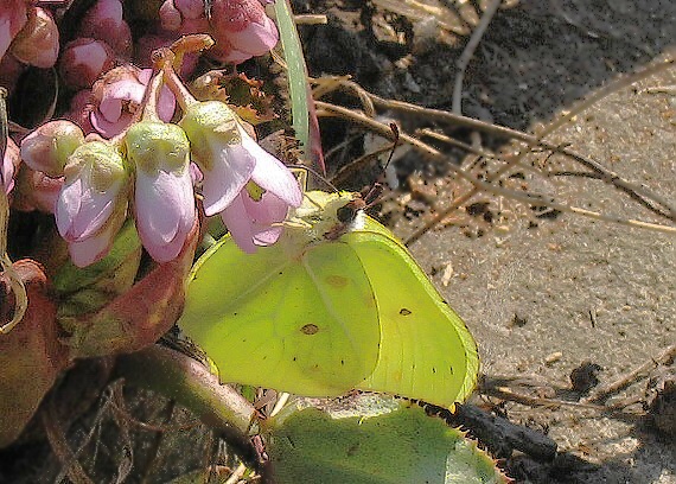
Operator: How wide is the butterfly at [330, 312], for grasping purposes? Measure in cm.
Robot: 3 centimetres
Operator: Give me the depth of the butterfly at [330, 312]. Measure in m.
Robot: 0.25 metres
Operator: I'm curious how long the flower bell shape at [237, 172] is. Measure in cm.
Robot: 2 centimetres
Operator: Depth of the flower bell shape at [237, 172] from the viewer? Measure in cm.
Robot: 20 centimetres
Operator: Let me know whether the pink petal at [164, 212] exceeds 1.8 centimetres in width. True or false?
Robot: false
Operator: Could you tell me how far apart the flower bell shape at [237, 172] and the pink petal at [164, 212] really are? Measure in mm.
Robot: 11 millimetres
